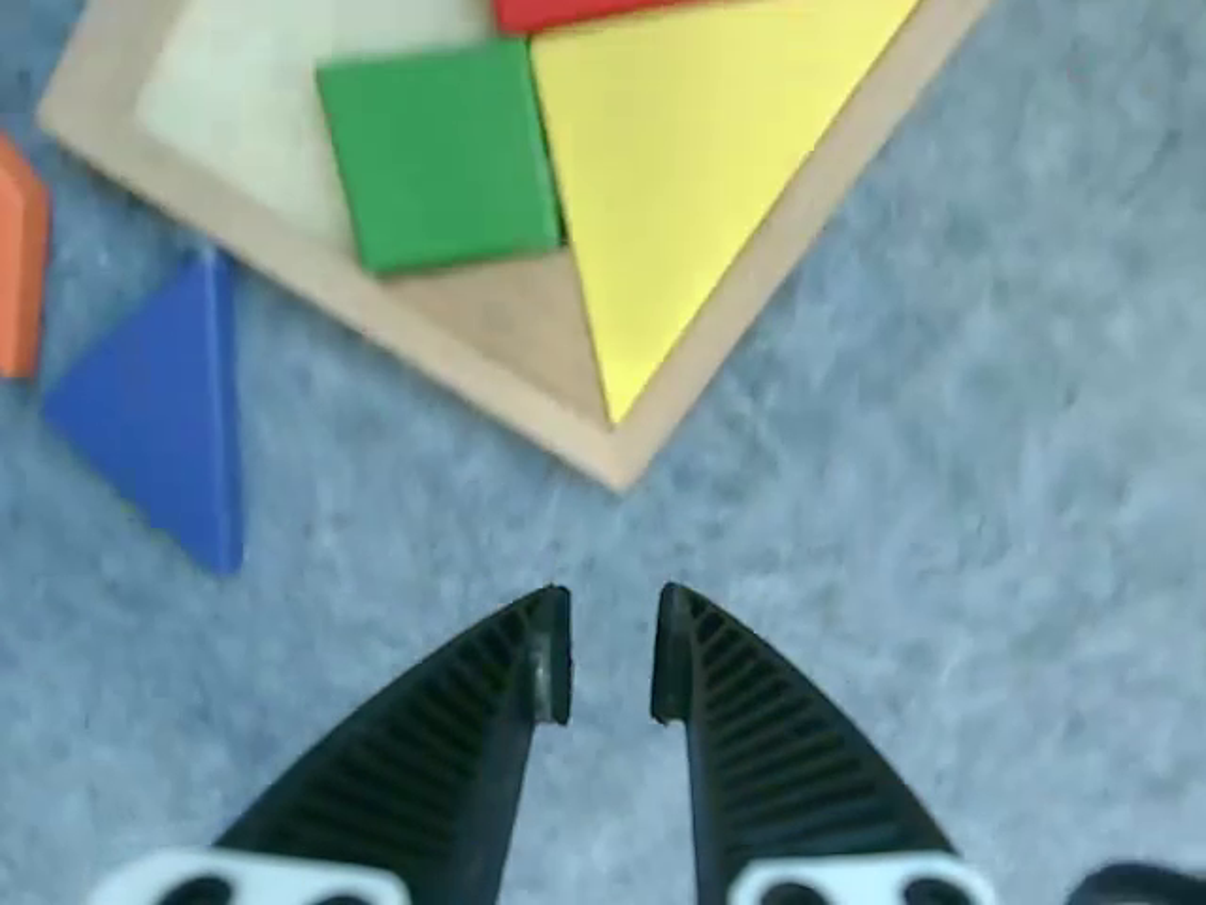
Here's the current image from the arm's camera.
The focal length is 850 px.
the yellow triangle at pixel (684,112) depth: 14.3 cm
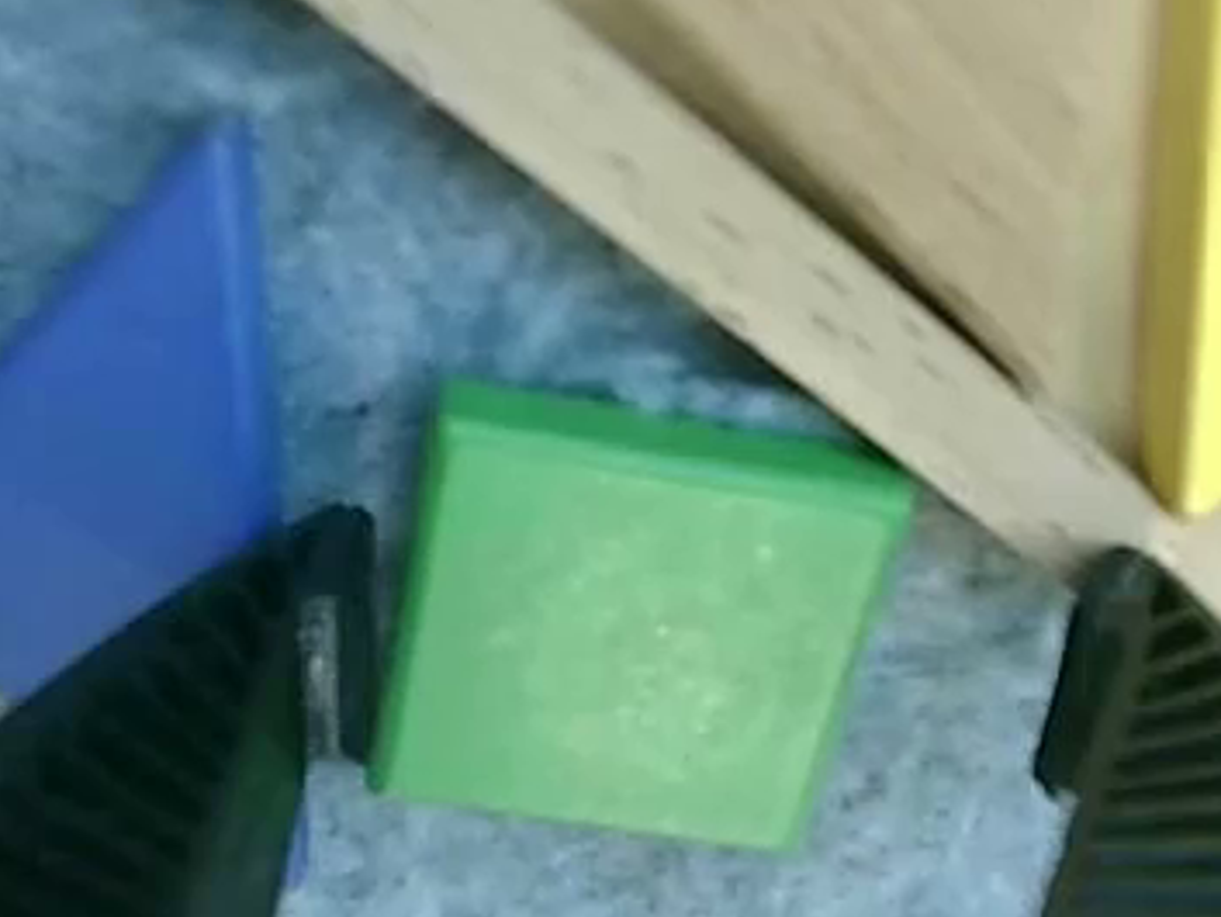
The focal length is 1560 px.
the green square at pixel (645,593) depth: 11.5 cm
